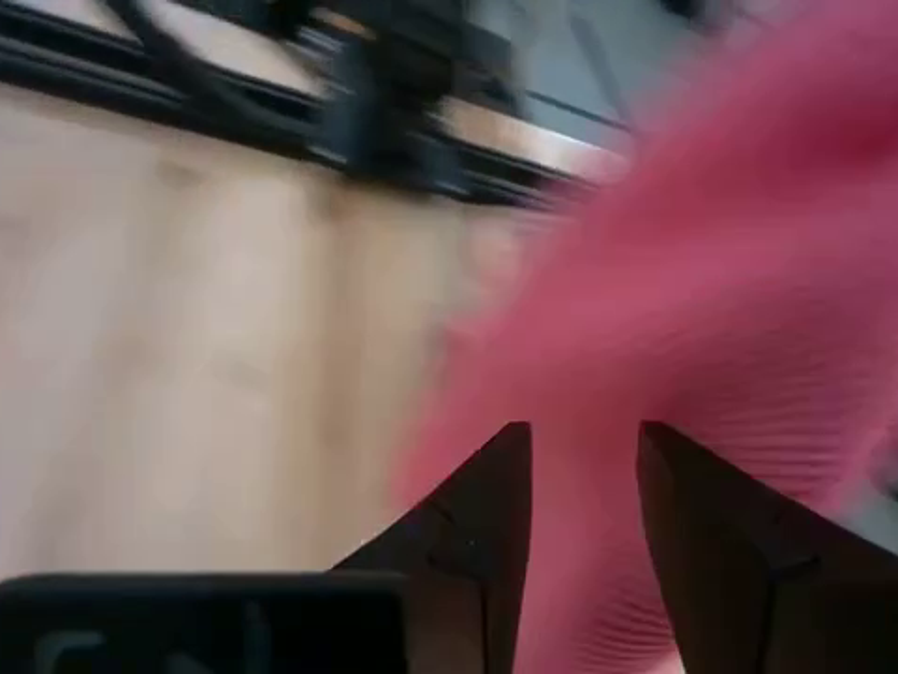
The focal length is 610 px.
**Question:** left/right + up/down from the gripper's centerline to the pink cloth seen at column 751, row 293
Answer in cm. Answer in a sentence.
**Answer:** The move is 3.2 cm to the right and 2.2 cm up.

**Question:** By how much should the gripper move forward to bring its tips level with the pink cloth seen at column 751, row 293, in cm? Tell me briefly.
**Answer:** About 1.9 cm, forward only.

